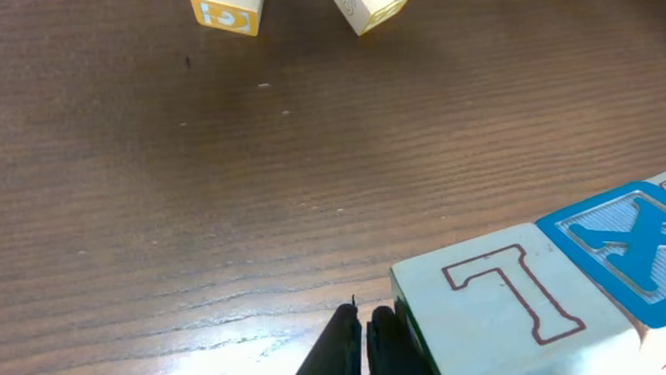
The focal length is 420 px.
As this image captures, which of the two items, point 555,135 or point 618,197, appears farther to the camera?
point 555,135

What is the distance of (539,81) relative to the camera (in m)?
0.248

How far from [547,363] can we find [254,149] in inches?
7.02

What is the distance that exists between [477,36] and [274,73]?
0.122 metres

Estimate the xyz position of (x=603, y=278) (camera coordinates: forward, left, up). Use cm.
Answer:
(6.8, -4.6, -1.6)

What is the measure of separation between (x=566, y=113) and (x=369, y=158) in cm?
13.2

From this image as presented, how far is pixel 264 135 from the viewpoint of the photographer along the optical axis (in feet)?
0.715

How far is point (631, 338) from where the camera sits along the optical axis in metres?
0.061

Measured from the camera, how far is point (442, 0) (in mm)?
239

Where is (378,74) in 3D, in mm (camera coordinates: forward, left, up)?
(230, -26, 62)

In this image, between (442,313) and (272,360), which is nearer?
(442,313)

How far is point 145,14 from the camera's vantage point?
21.1cm

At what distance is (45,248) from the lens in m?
0.199

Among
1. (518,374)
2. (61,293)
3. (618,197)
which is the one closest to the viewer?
(518,374)

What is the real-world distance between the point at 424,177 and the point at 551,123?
0.300ft

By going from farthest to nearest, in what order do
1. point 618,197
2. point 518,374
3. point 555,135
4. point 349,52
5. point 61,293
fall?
1. point 555,135
2. point 349,52
3. point 61,293
4. point 618,197
5. point 518,374

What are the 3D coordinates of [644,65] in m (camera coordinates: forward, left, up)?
(0.264, -0.210, 0.082)

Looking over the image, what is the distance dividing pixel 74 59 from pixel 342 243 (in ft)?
0.510

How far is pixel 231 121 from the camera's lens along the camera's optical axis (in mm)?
215

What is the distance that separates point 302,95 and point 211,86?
45mm

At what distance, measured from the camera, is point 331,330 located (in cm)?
8.0

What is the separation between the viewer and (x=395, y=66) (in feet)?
0.762
